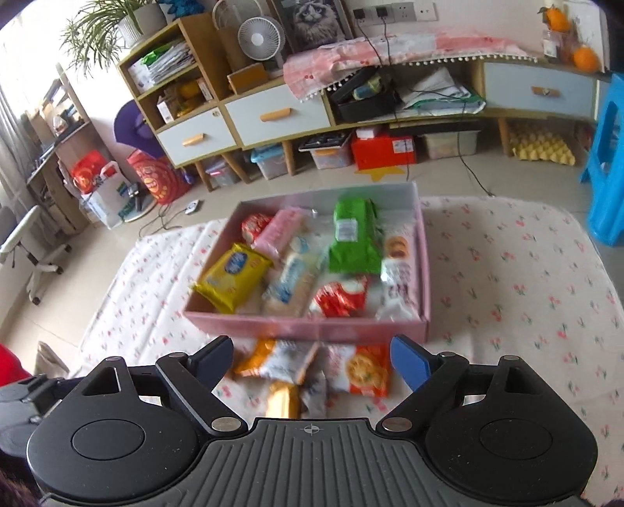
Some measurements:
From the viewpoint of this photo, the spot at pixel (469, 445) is 45 mm away.
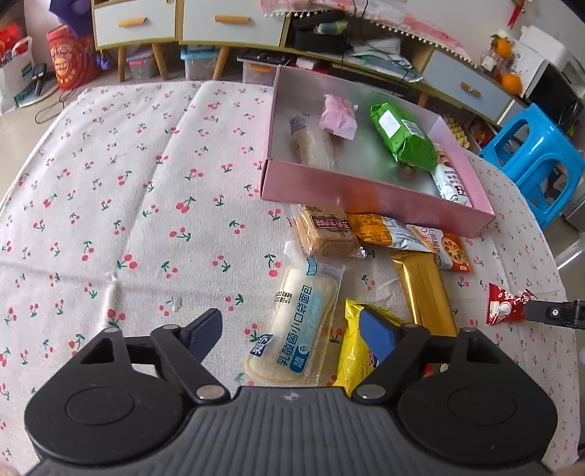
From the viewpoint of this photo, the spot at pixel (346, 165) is 277 mm away.
